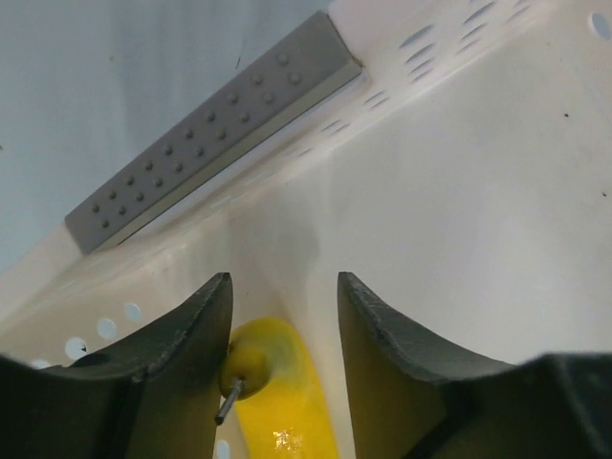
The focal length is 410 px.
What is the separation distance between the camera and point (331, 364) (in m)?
0.183

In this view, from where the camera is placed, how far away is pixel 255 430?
162 millimetres

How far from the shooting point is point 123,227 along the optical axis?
9.7 cm

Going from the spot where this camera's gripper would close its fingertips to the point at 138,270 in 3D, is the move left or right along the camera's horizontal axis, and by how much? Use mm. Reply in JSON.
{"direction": "left", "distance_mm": 66}

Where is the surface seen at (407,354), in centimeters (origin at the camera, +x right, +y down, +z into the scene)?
(1.8, 2.3, 7.6)

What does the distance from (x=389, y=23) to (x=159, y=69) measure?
13.0 centimetres

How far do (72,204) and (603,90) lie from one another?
0.225 meters

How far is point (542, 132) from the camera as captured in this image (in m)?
0.143

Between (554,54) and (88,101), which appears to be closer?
(554,54)

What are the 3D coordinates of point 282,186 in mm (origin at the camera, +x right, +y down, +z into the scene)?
(-10, -18, 170)

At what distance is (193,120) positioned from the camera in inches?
3.36

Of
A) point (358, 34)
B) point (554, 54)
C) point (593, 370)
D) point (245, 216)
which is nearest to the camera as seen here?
point (593, 370)

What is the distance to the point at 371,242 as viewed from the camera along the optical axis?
0.166 m

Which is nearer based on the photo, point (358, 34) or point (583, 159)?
point (358, 34)

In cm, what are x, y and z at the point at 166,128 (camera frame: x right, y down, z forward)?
(-6.1, -4.4, 17.8)

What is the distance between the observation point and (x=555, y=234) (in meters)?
0.149

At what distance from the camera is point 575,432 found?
0.105 feet

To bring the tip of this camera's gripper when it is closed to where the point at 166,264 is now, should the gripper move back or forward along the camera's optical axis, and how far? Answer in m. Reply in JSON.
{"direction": "forward", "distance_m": 0.041}

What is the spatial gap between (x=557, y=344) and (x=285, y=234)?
11.3 cm

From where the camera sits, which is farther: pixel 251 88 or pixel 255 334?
pixel 255 334

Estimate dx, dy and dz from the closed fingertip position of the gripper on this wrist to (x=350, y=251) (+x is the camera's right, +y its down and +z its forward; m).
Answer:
(0.026, -0.010, 0.020)

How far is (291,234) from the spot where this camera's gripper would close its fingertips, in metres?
0.030

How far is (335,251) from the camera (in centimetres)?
17.1

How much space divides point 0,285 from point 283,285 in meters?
0.103

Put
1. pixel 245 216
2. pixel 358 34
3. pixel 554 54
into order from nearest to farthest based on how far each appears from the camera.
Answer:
1. pixel 358 34
2. pixel 554 54
3. pixel 245 216

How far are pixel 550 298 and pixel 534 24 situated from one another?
9.6 centimetres
